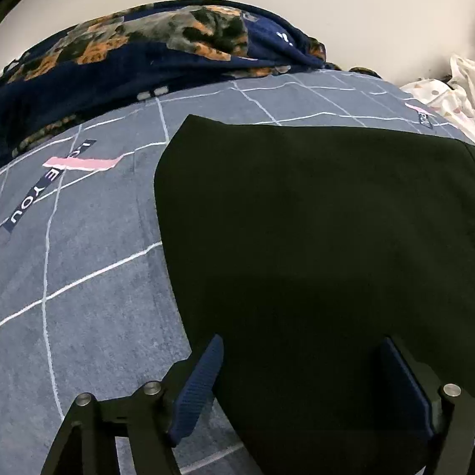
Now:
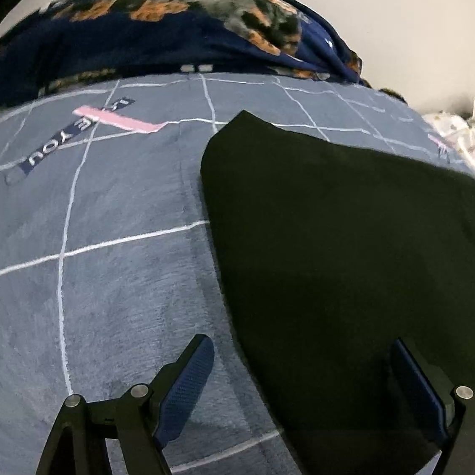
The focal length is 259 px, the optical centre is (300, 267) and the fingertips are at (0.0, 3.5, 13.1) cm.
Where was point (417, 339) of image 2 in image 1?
[407, 335]
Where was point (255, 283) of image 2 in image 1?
[204, 296]
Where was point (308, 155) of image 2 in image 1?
[259, 147]
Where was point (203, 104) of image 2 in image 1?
[158, 127]
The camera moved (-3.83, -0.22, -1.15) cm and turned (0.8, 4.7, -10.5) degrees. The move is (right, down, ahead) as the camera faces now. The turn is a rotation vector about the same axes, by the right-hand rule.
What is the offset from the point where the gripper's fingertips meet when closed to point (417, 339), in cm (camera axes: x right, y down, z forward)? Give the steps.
Match in image 1: (407, 335)
Lens distortion: too large to triangulate
Depth ≈ 14.1 cm
Right of the camera ≈ 7.1 cm
Down from the camera ≈ 4.4 cm
From the fingertips = (right, down, depth) - fingertips = (7.1, 4.4, 14.1) - (0.0, 3.5, 13.1) = (7.1, 0.9, 1.0) cm
Between the fingers? no
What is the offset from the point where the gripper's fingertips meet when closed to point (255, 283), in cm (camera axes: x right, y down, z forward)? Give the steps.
Match in image 1: (204, 296)
Lens distortion: small
Without the rotation = (204, 296) rotated by (-0.8, -4.7, 10.5) degrees = (175, 280)
Shift in x = 175 - 255 = -80 px
Pixels from centre = 175 - 300 = -125 px
Depth = (focal length * move right - pixels from centre * move ahead) / shift = (259 * (-3.83) - (-125) * (-1.15)) / (-80) = (-991.97 - 143.75) / (-80) = -1135.72 / (-80) = 14.2 cm
Right of the camera = (x - centre x) * depth / focal length = (255 - 300) * 14.2 / 259 = -2.5 cm
Down from the camera = (y - centre y) * depth / focal length = (283 - 267) * 14.2 / 259 = 0.9 cm
From the fingertips = (right, down, depth) - fingertips = (-2.5, 0.9, 14.2) - (0.0, 3.5, 13.1) = (-2.5, -2.6, 1.1) cm
Between the fingers? no
